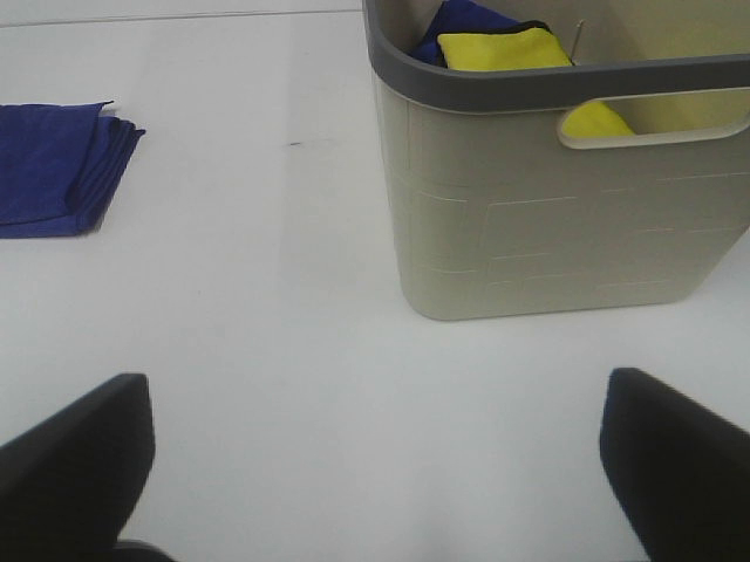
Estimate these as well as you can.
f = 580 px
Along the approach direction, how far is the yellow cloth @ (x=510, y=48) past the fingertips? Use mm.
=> 421 mm
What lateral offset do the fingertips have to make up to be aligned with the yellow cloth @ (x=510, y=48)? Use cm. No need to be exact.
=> right by 12 cm
